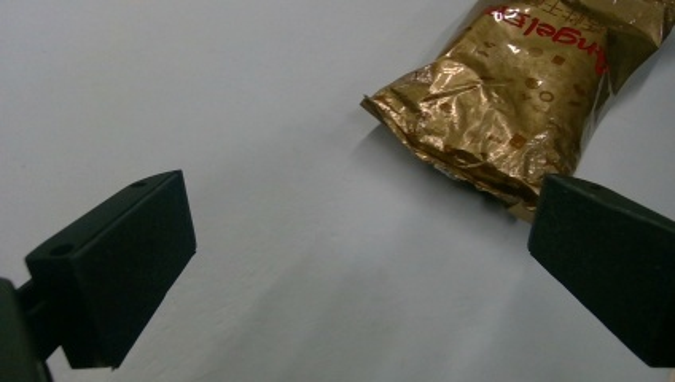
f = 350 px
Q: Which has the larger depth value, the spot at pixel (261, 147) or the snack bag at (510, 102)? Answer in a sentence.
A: I'd go with the spot at pixel (261, 147).
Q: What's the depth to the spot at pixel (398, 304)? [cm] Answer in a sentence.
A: That's 13.2 centimeters.
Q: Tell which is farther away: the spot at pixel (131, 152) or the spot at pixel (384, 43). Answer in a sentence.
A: The spot at pixel (384, 43) sits farther back.
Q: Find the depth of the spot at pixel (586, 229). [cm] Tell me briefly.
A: Around 7.4 centimeters.
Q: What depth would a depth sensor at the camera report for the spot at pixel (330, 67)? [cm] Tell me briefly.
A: About 20.1 centimeters.
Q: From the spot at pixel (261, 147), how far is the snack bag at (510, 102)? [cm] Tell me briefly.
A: Around 11.6 centimeters.
